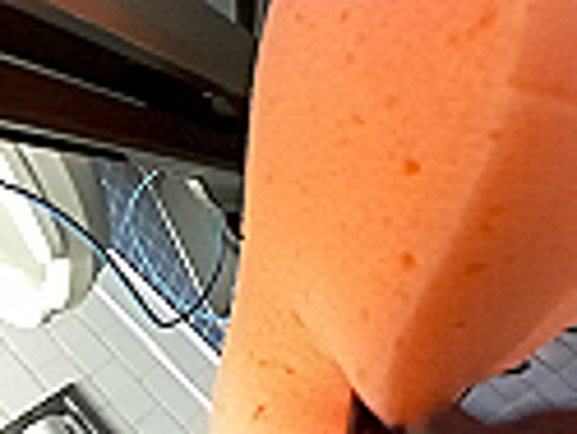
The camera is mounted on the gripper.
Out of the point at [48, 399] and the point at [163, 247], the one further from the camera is the point at [163, 247].
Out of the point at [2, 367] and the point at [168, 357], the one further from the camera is the point at [168, 357].
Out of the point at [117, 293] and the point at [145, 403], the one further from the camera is the point at [117, 293].
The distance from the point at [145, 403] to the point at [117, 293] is 33.1 centimeters.
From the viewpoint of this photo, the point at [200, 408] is 102.0 centimeters away.
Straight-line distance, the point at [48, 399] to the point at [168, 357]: 27.3 centimeters.
